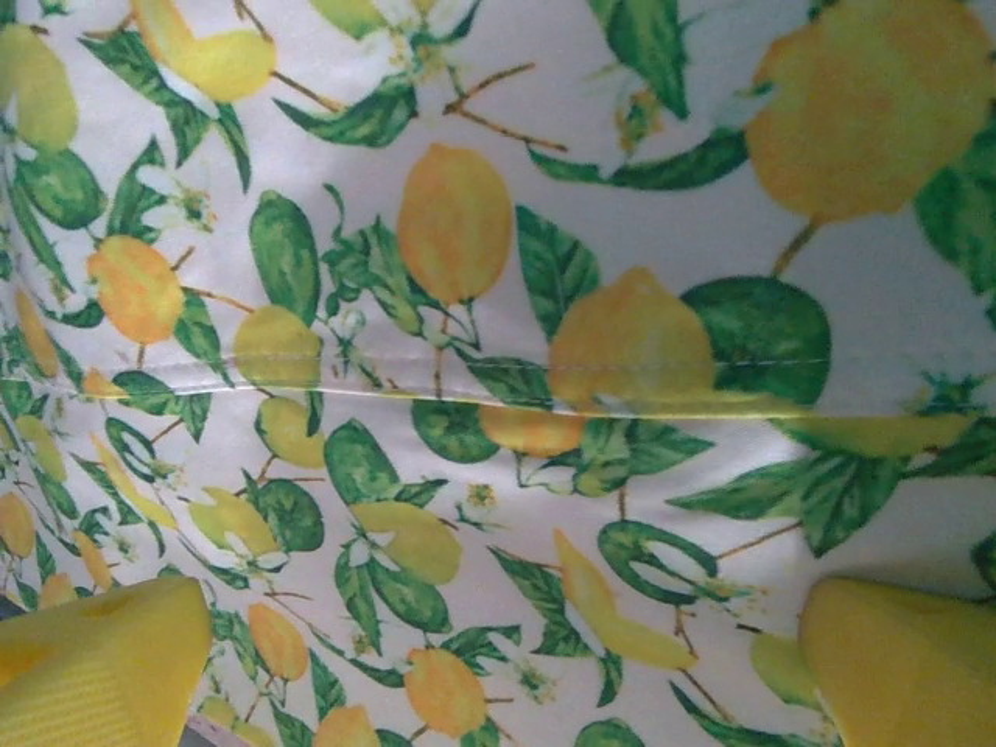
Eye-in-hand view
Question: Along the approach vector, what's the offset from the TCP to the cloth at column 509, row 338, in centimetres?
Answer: Roughly 2.3 centimeters

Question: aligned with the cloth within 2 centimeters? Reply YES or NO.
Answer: NO

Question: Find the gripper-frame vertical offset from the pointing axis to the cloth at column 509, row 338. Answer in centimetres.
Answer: Up by 3.5 centimeters

